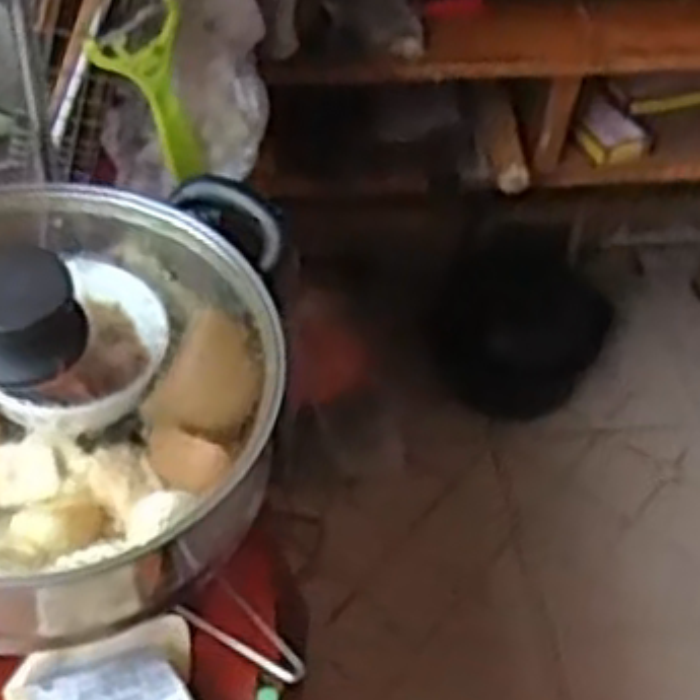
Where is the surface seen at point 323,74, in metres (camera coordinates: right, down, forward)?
(-0.025, -0.251, 1.194)

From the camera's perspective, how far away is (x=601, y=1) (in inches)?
50.32

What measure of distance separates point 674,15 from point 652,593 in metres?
0.74

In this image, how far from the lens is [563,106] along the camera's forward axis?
1.29 m

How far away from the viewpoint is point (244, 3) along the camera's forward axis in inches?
36.17

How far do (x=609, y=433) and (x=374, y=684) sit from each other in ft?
1.68

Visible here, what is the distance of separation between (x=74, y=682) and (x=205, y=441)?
0.17 meters

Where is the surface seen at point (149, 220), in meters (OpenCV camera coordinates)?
(-0.121, -0.078, 0.787)

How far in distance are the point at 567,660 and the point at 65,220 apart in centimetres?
103.5

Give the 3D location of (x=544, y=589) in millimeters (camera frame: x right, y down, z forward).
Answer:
(237, 293, 1677)

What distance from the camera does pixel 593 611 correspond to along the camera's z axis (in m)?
1.66

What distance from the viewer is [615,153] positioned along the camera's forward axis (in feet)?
4.57

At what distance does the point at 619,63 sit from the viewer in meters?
1.26

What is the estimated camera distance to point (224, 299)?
764 millimetres

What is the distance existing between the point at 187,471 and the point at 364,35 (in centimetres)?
59.6

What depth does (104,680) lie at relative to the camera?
0.74m

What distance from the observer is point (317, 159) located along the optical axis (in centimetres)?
141.5
